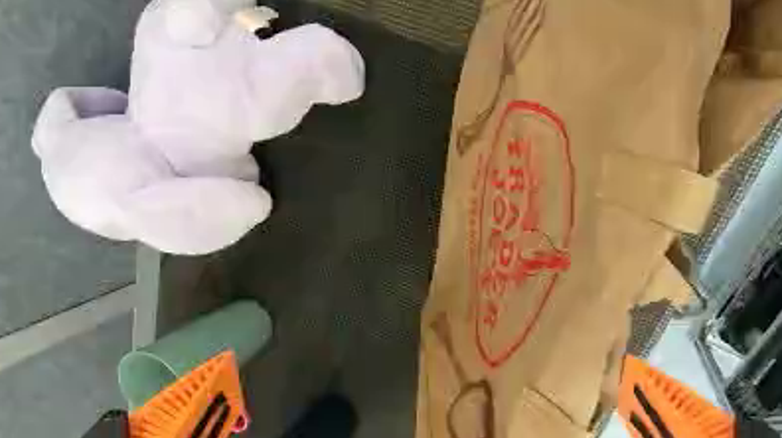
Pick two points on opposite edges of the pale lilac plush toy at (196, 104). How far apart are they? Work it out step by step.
Real size ≈ 25.3 cm
Edge pixels: (97, 233), (270, 10)
Size in pixels = sqrt((270 - 97)^2 + (233 - 10)^2) = 282 px
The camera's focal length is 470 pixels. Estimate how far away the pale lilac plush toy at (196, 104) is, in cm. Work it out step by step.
Distance from the camera = focal length * real size / size in pixels = 470 * 25.3 / 282 = 42.2 cm
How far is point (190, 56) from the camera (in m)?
0.391
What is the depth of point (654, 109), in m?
0.179
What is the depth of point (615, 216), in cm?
19.7
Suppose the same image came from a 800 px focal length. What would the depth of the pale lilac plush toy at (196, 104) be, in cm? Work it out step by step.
Distance from the camera = focal length * real size / size in pixels = 800 * 25.3 / 282 = 71.8 cm
